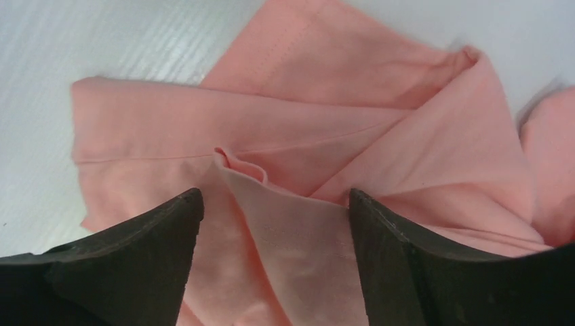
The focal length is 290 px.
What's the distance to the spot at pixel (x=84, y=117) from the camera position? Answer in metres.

0.143m

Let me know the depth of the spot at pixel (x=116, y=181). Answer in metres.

0.149m

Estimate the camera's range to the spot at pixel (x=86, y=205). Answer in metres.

0.155m

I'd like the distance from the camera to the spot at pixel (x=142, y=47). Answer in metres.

0.138m

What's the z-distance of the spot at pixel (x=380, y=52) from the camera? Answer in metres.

0.147m

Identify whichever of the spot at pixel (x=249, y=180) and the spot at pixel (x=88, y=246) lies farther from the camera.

The spot at pixel (x=249, y=180)

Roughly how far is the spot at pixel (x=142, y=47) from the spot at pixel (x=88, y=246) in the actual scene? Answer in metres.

0.101m

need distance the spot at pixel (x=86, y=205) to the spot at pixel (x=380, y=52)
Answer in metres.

0.174m

